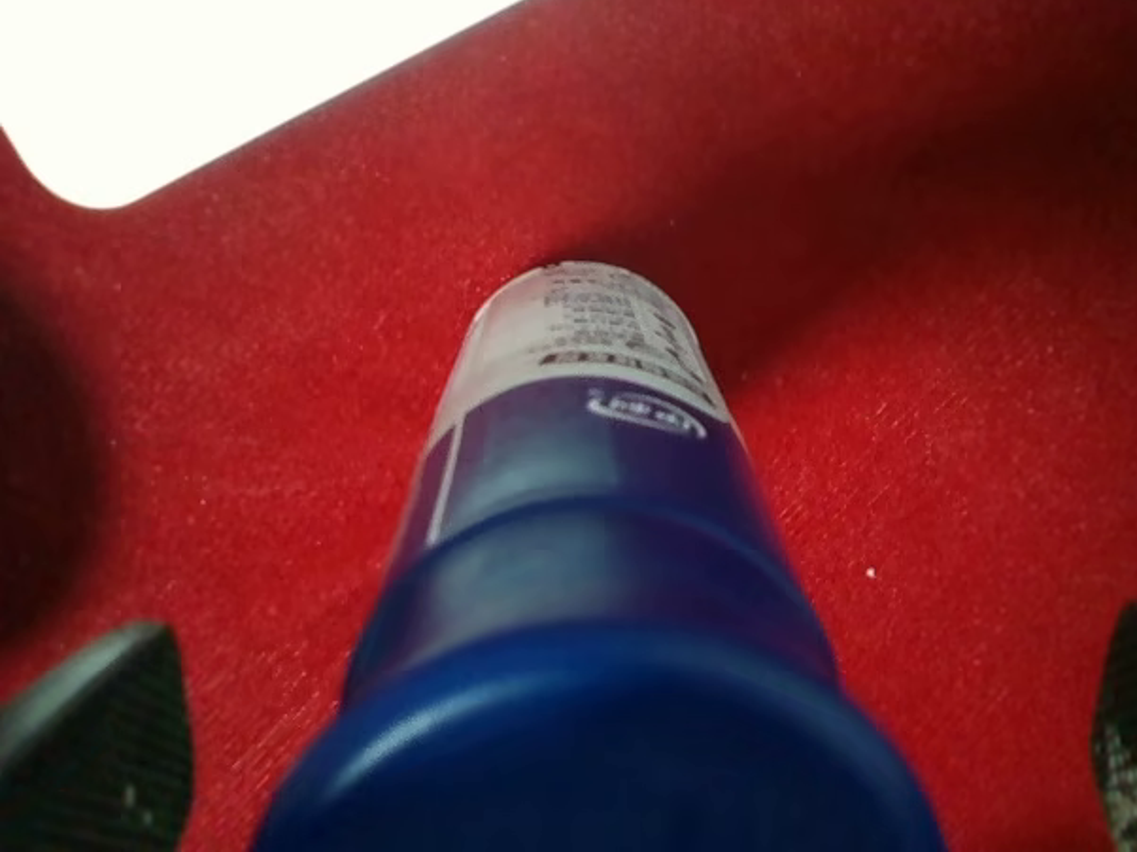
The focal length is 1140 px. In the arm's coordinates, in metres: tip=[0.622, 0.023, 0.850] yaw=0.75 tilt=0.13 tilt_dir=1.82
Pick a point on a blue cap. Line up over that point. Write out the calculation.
Blue cap: at (605, 701)
Spot straight below the gripper: (592, 377)
Gap right in the picture: about -0.007 m
Gap up in the picture: about 0.027 m (measured parallel to the ground, though from here the point appears below the landing spot)
Picture right, in the arm's axes = (cos(yaw), sin(yaw)) = (cos(0.75), sin(0.75)) = (0.732, 0.682)
Picture up, in the arm's axes = (-sin(yaw), cos(yaw)) = (-0.682, 0.732)
Move = gap right * picture right + gap up * picture up = -0.007 * (0.732, 0.682) + 0.027 * (-0.682, 0.732) = (-0.024, 0.015) m
New position = tip + move = (0.622, 0.023) + (-0.024, 0.015) = (0.598, 0.038) m
Length of the move = sqrt((-0.024)^2 + 0.015^2) = 0.028 m
Lined up before moving (within 0.02 m)? 0.028 >= 0.02, so no
